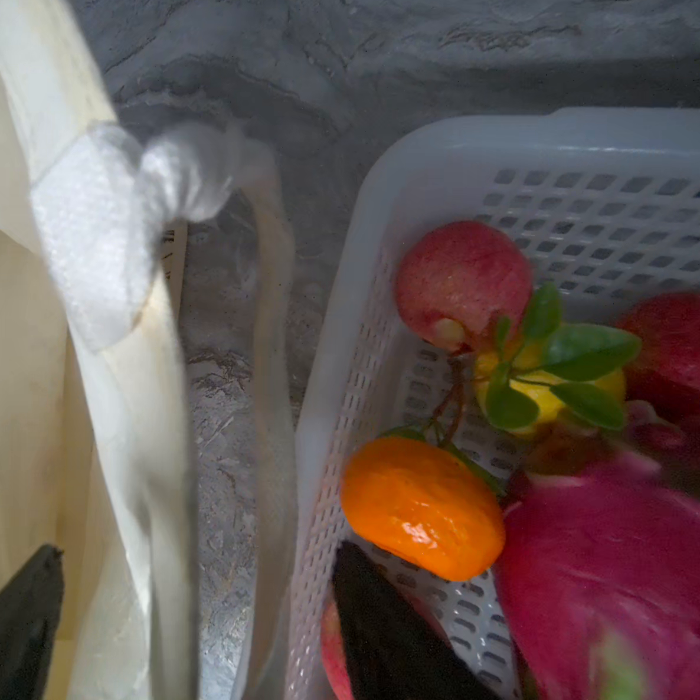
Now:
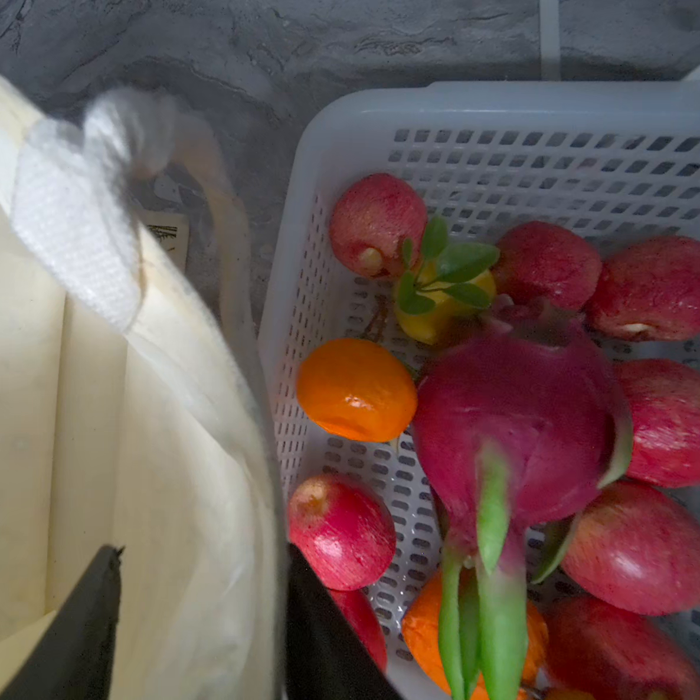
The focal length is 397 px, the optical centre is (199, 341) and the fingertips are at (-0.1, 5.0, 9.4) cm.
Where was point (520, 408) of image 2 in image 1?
[671, 598]
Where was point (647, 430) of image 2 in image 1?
out of view
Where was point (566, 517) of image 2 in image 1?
out of view
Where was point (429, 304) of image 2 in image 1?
[529, 408]
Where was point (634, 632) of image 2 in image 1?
out of view
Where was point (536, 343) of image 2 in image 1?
out of view
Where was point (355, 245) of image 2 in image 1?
[429, 314]
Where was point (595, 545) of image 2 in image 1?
out of view
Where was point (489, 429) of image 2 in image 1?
[618, 615]
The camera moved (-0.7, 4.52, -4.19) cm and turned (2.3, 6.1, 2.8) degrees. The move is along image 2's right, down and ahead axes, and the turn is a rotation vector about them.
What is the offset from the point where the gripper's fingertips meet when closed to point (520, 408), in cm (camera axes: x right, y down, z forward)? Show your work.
Match in image 1: (671, 598)
Lens distortion: small
Corrected for the turn = (671, 598) rotated by (-2.3, -6.1, -2.8) degrees = (600, 570)
Parallax in y = 570 - 408 = 162 px
Pixels from centre = 570 - 341 = 229 px
Depth = (focal length * move down - pixels from centre * move ahead) / parallax = (397 * 4.52 - 229 * (-4.19)) / 162 = (1794.44 - (-959.51)) / 162 = 2753.95 / 162 = 17.0 cm
Right of the camera: about 13.8 cm
Down from the camera: about 2.7 cm
Offset = (right, down, depth) - fingertips = (13.8, 2.7, 17.0) - (-0.1, 5.0, 9.4) = (13.9, -2.3, 7.6) cm
Between the fingers? no
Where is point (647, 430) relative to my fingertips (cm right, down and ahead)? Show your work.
Match in image 1: out of view, so can't triangulate
Depth: about 19.5 cm
Right of the camera: about 22.1 cm
Down from the camera: about 4.1 cm
Offset = (right, down, depth) - fingertips = (22.1, 4.1, 19.5) - (-0.1, 5.0, 9.4) = (22.2, -0.9, 10.1) cm
Between the fingers? no
